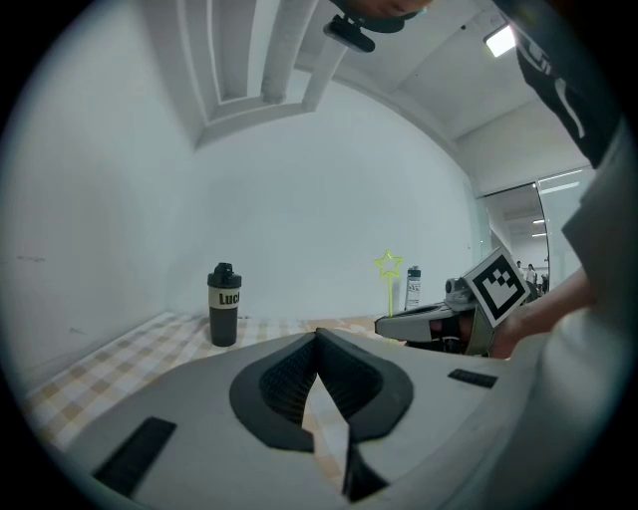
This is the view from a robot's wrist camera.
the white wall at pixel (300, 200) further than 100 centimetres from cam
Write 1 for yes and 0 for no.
0
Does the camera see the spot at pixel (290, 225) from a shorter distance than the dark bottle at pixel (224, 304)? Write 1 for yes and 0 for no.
0
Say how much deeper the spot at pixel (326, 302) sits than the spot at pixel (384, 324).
44.8 centimetres
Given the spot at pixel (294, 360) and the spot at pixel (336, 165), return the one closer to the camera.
The spot at pixel (294, 360)
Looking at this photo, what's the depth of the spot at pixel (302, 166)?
63.8 centimetres
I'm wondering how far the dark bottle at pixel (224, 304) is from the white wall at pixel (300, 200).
49.1 centimetres
